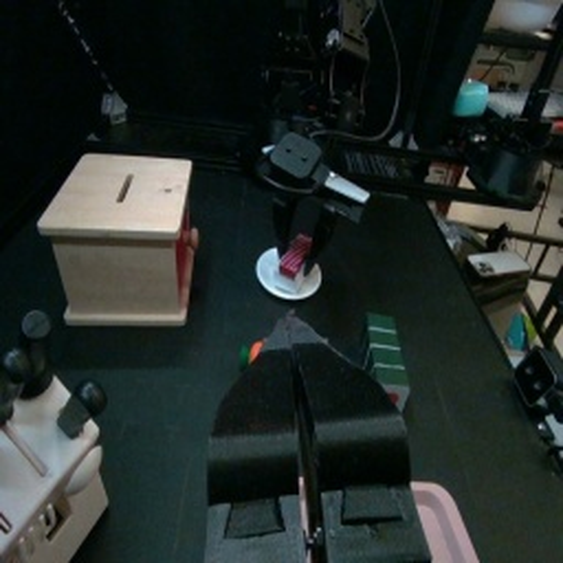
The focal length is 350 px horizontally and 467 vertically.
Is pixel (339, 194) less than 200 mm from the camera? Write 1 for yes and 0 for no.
0
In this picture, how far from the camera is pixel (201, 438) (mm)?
Roughly 398 mm from the viewpoint.
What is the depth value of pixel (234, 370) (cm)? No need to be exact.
Estimated at 46 cm.
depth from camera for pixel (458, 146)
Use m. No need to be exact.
0.86 m or so.
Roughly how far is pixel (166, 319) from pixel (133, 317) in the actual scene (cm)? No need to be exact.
Straight line: 5 cm.
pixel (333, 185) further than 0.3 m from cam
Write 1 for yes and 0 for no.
1
